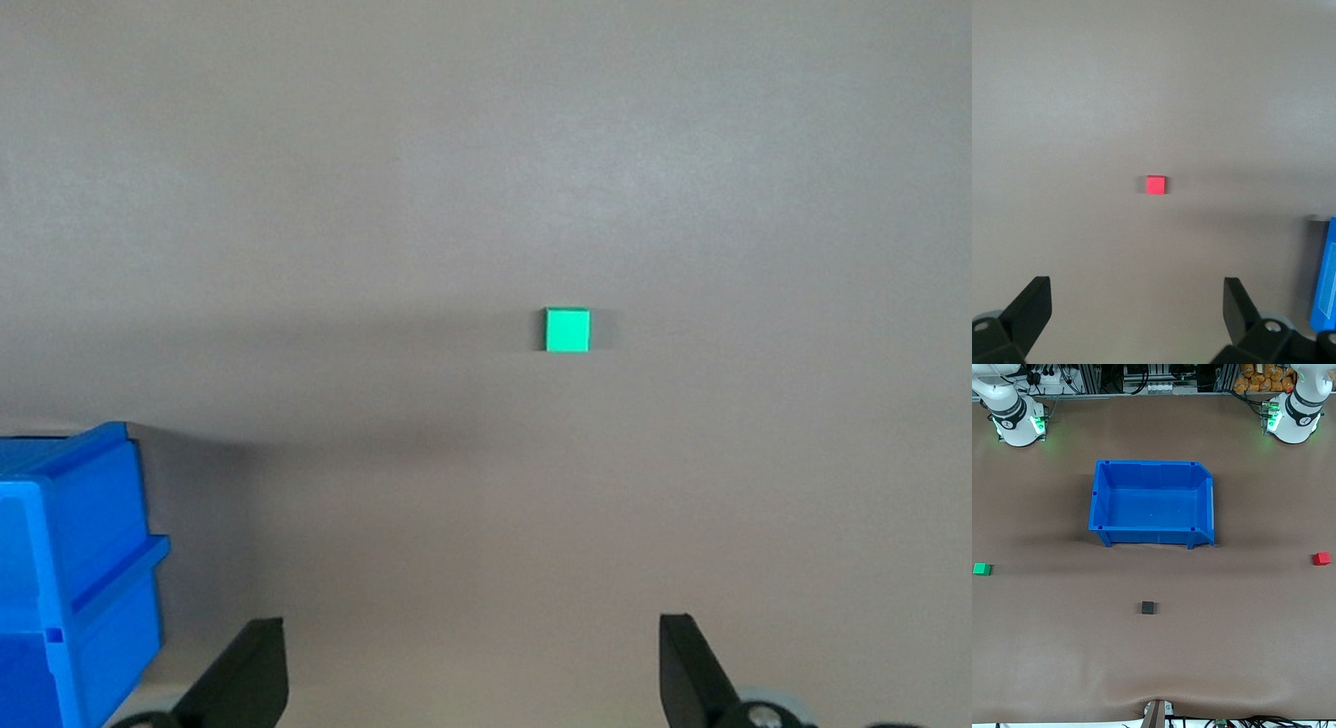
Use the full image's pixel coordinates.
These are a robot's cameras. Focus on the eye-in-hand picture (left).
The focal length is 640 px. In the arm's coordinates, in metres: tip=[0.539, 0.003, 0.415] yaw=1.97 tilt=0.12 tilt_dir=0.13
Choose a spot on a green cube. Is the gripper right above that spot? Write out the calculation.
Green cube: pixel (567, 329)
Spot straight below the gripper: (513, 357)
Offset right in the picture: about 0.046 m
Offset up in the picture: about 0.028 m
Picture right, in the arm's axes = (cos(yaw), sin(yaw)) = (cos(1.97), sin(1.97)) = (-0.389, 0.921)
Picture up, in the arm's axes = (-sin(yaw), cos(yaw)) = (-0.921, -0.389)
Move = offset right * picture right + offset up * picture up = 0.046 * (-0.389, 0.921) + 0.028 * (-0.921, -0.389) = (-0.044, 0.031) m
New position = tip + move = (0.539, 0.003) + (-0.044, 0.031) = (0.495, 0.034) m
Distance to move = sqrt((-0.044)^2 + 0.031^2) = 0.054 m
Lined up (within 0.02 m)? 0.054 >= 0.02, so no
